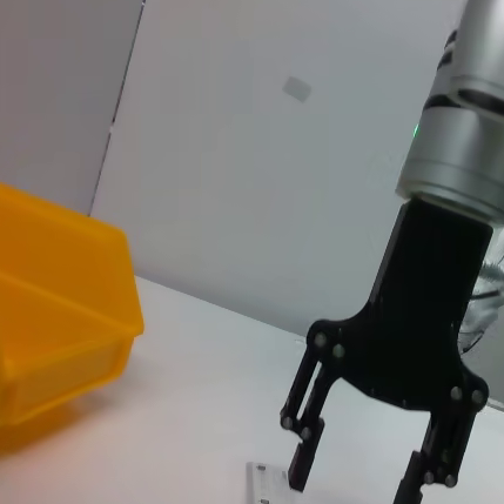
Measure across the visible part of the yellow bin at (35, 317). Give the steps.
Physical span ~ 16.0 cm
Edge pixels: (48, 202), (48, 434)
Span in the image = 434 - 202 = 232 px
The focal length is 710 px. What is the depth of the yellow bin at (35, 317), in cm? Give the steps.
Distance = focal length * physical span / span in the image = 710 * 16.0 / 232 = 49.0 cm
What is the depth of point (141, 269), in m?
0.862
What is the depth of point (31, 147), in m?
0.708
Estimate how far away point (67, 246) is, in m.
0.503
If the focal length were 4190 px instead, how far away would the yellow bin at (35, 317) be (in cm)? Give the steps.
Distance = focal length * physical span / span in the image = 4190 * 16.0 / 232 = 289.0 cm
